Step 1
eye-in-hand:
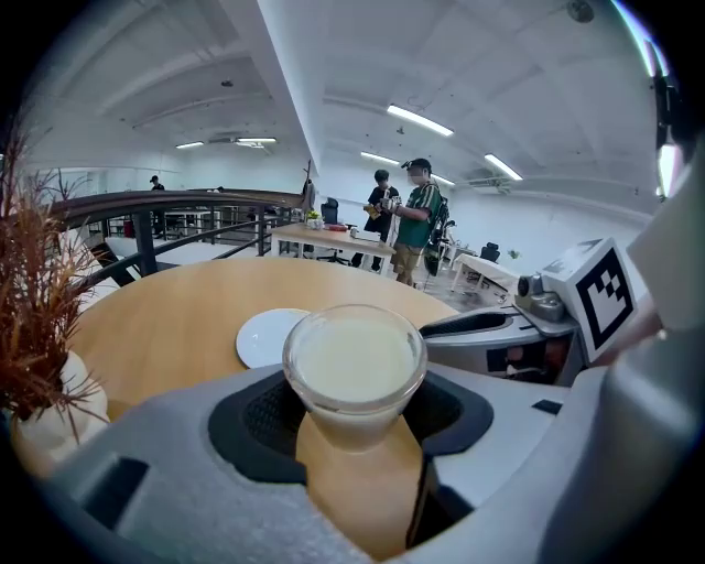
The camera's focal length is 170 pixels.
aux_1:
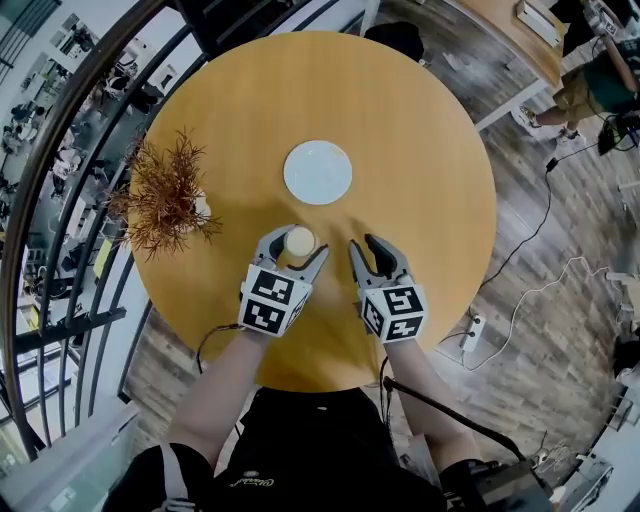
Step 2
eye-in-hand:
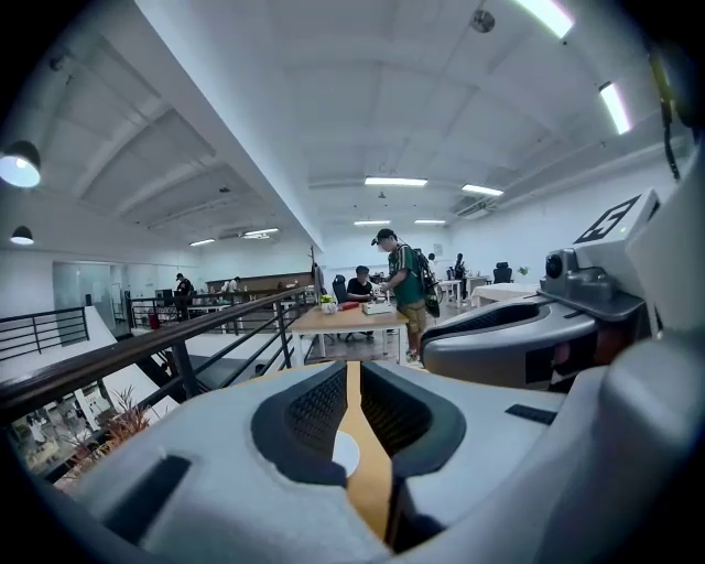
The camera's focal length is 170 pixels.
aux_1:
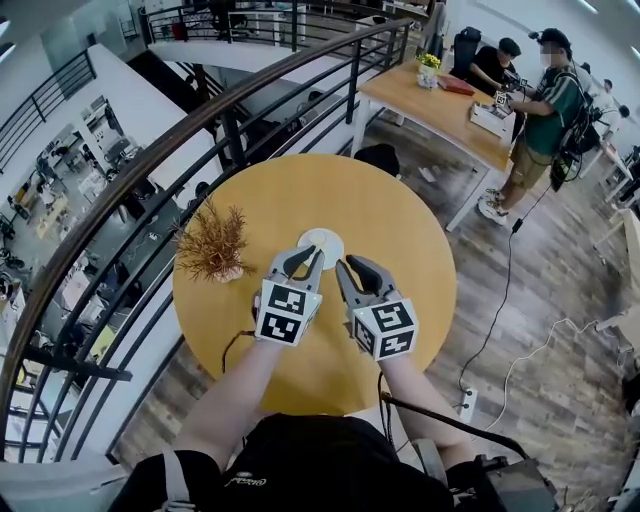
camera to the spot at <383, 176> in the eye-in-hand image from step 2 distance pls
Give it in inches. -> 105.6 in
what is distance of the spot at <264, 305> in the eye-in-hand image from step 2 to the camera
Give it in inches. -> 53.3 in
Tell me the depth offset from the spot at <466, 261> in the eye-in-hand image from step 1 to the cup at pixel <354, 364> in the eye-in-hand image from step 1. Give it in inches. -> -102.2 in
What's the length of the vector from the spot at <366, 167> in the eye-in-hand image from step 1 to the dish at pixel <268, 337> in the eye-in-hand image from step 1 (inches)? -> 254.3 in
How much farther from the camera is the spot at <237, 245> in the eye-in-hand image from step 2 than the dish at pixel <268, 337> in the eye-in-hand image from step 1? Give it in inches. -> 210.6 in
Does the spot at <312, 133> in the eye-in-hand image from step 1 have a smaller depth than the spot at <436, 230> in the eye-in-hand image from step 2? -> yep
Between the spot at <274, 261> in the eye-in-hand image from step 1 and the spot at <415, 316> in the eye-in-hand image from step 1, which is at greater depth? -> the spot at <274, 261> in the eye-in-hand image from step 1
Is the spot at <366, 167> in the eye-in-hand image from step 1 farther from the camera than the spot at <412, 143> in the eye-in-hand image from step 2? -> yep
